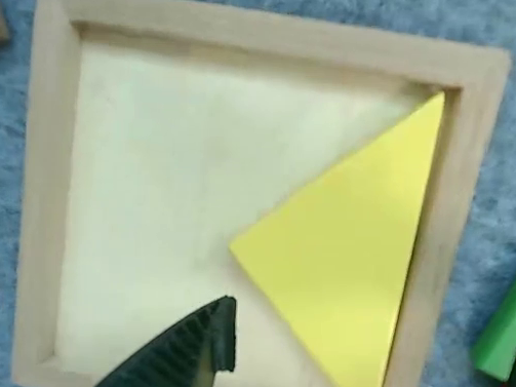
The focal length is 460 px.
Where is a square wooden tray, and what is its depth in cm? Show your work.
Position in the image: (267, 40)
Edges: (24, 192), (452, 260)
Span in the image = √((452 - 24)² + (260 - 192)²) = 433 px
Real span ≈ 12.3 cm
Distance from the camera = focal length · real span / span in the image = 460 · 12.3 / 433 = 13.1 cm
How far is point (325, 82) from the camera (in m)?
0.124
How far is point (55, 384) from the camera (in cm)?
14.5
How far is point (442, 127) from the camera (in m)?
0.122
